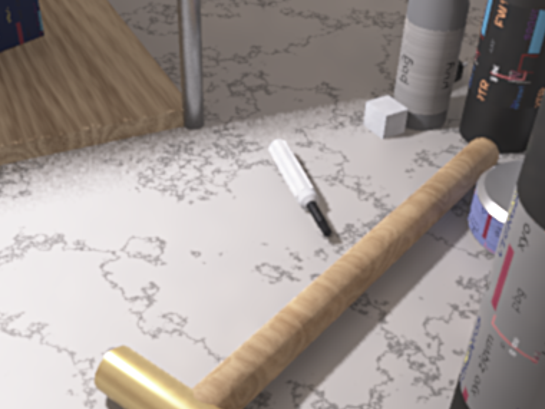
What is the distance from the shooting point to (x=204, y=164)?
0.57 m

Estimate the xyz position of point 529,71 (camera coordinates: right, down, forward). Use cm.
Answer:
(18.5, -9.5, 55.5)

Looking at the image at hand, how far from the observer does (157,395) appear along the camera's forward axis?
1.187ft

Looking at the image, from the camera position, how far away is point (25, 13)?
674 millimetres

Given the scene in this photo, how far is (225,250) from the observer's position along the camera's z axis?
491 millimetres

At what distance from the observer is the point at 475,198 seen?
50.2cm

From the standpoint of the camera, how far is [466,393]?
345mm

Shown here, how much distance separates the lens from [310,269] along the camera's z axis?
47.9 centimetres

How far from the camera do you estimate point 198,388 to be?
1.207ft

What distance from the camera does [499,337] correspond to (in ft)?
1.02
